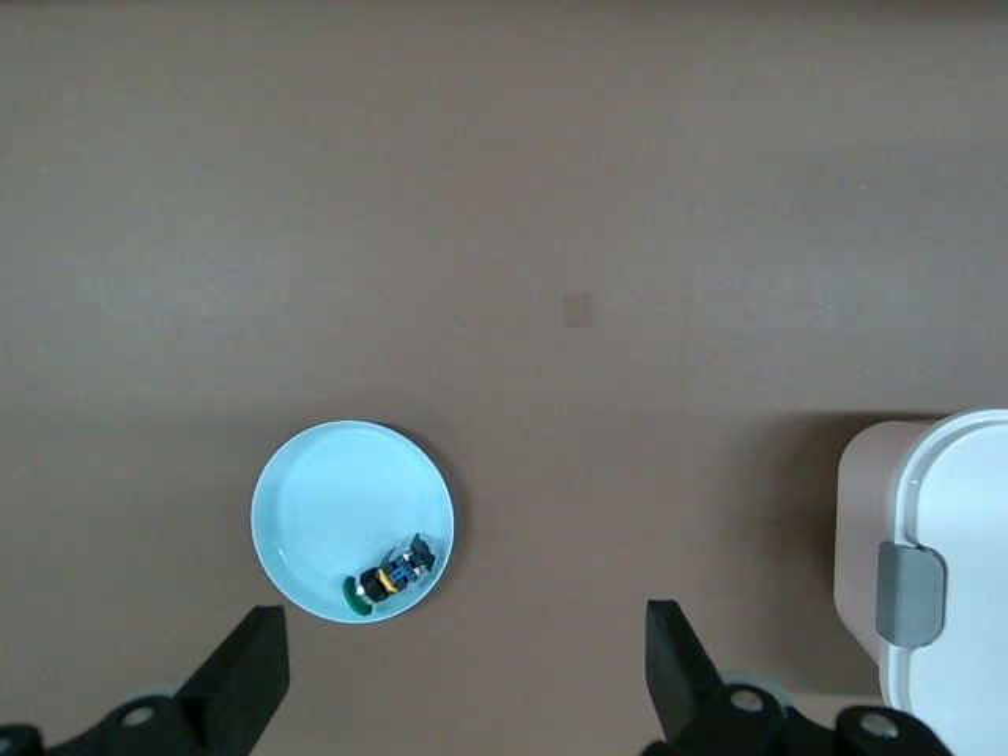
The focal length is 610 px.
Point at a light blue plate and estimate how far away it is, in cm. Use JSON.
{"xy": [348, 489], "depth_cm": 56.0}
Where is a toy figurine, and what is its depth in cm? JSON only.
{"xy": [407, 563], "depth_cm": 52.6}
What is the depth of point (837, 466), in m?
0.536
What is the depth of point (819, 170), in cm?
52.0
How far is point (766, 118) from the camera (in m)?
0.520
